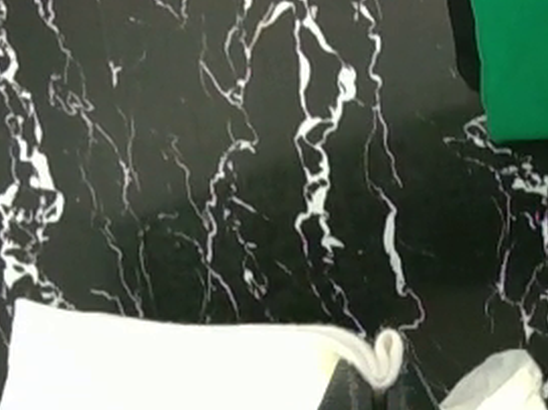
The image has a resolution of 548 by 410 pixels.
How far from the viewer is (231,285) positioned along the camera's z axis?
1.636ft

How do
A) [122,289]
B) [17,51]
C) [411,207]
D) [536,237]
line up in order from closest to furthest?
[536,237]
[411,207]
[122,289]
[17,51]

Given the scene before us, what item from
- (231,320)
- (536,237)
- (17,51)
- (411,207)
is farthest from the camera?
(17,51)

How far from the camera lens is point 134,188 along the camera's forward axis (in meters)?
0.532

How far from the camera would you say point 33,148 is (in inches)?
22.24

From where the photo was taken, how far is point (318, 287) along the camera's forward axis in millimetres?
475

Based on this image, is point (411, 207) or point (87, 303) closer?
point (411, 207)

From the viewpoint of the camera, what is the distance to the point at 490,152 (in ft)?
1.447

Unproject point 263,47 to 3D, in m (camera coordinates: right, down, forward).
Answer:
(-0.005, -0.096, 0.503)

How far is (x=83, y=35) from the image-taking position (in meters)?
0.556

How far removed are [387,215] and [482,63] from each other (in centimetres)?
10.4

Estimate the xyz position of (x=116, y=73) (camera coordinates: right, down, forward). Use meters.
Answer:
(-0.100, -0.084, 0.544)

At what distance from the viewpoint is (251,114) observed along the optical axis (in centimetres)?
50.3

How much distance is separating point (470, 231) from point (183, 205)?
0.184 metres

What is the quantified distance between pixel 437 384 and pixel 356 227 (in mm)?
104

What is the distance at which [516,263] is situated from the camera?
430 millimetres

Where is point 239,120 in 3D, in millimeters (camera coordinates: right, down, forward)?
(-20, -52, 506)

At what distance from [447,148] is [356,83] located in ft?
0.225

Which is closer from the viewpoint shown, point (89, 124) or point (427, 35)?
point (427, 35)

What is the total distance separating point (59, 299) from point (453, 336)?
0.266 m

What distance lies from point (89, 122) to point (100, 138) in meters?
0.013

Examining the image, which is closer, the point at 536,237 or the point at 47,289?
the point at 536,237

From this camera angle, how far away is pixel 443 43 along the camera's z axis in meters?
0.458
